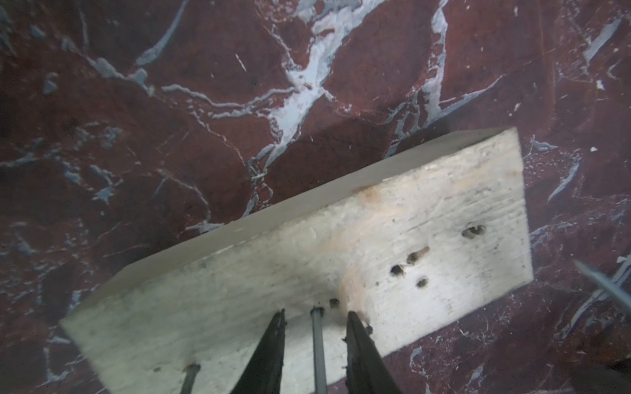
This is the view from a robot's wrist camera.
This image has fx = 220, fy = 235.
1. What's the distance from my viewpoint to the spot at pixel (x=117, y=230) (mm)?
Roughly 115 mm.
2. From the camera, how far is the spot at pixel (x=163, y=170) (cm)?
Depth: 11.4 cm.
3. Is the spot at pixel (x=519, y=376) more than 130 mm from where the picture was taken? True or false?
True
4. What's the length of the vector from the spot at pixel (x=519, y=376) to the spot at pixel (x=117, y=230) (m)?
Roughly 0.314 m.
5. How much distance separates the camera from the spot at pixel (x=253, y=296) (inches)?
Maybe 3.6 in.
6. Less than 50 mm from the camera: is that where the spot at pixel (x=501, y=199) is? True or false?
False
